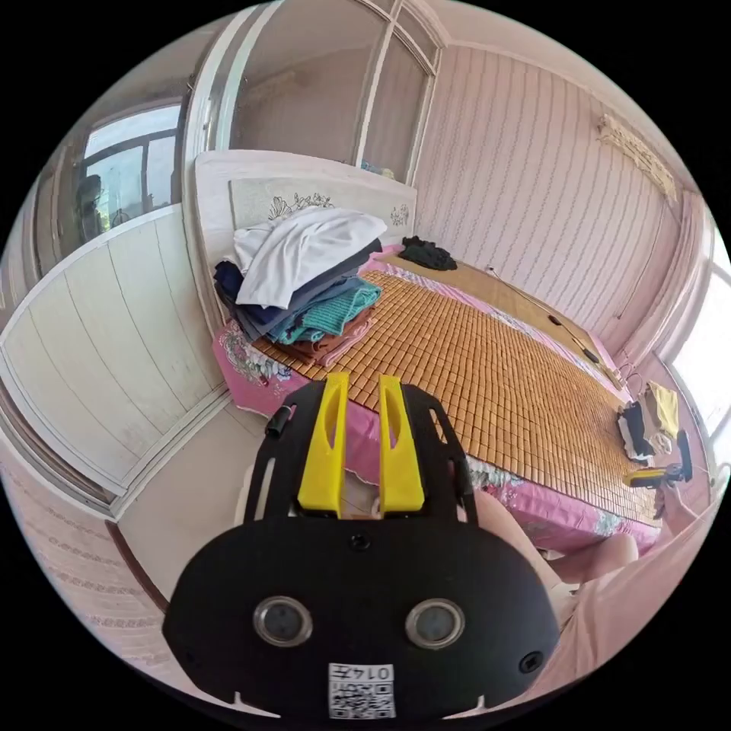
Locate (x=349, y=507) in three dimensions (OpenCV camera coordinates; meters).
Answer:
(-0.074, 0.531, 0.746)

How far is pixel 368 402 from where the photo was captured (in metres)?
0.49

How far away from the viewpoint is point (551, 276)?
145.7cm

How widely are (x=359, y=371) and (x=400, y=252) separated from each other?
132.0 centimetres

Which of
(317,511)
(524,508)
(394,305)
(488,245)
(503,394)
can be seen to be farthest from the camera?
(488,245)

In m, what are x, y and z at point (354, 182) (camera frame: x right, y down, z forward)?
(-0.076, -1.009, 0.872)

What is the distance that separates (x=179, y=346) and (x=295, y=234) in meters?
0.64

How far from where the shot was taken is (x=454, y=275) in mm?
1389

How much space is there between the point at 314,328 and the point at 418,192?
2070 mm

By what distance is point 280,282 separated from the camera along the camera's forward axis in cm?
38.7

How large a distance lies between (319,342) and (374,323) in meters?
0.29

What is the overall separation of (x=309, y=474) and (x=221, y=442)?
1.06 metres

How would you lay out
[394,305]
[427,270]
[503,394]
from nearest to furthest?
[503,394] < [394,305] < [427,270]

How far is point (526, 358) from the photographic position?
2.538 feet

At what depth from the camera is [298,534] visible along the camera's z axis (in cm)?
4.6

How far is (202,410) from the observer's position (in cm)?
86.6

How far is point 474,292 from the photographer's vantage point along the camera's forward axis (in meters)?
1.20

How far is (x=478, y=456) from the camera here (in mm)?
422

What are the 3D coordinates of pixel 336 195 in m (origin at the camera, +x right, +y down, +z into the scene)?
(-0.157, -0.855, 0.822)

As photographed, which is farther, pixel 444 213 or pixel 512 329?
pixel 444 213

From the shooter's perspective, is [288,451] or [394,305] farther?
[394,305]

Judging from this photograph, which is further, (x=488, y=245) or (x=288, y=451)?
(x=488, y=245)

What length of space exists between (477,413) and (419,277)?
936 mm
